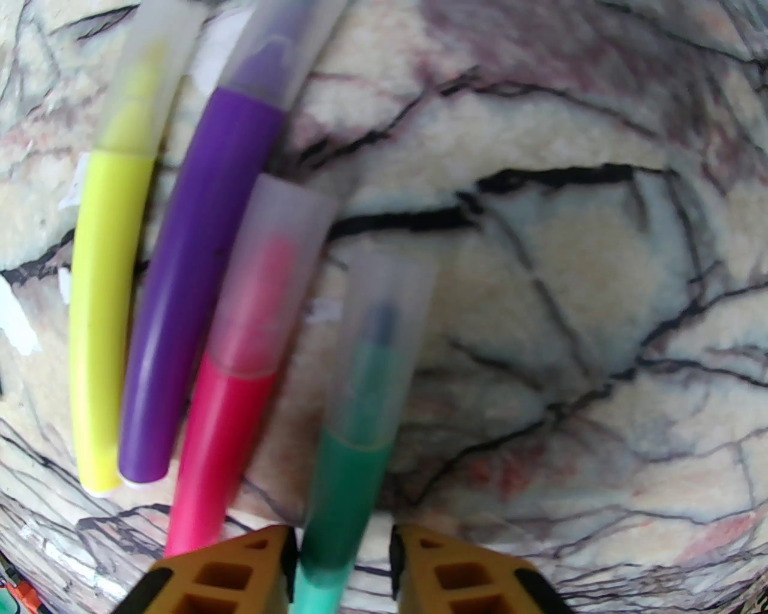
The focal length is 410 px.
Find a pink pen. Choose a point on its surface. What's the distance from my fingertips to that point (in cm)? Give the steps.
Where the fingertips would meet: pixel (355, 510), depth ≈ 9.0 cm
Pink pen: pixel (286, 222), depth ≈ 6.6 cm
Forward = object depth - fingertip depth = 6.6 - 9.0 = -2.4 cm
Right of the fingertips ≈ -1.2 cm
Down from the fingertips ≈ -6.4 cm
Total distance = √(forward² + right² + down²) = √((-2.4)² + (-1.2)² + (-6.4)²) = 6.9 cm
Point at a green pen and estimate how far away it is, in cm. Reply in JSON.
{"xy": [390, 288], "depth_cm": 6.6}
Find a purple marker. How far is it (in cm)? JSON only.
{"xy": [276, 52], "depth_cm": 5.9}
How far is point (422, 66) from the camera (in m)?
0.064
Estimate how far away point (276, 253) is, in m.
0.068
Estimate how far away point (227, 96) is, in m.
0.059
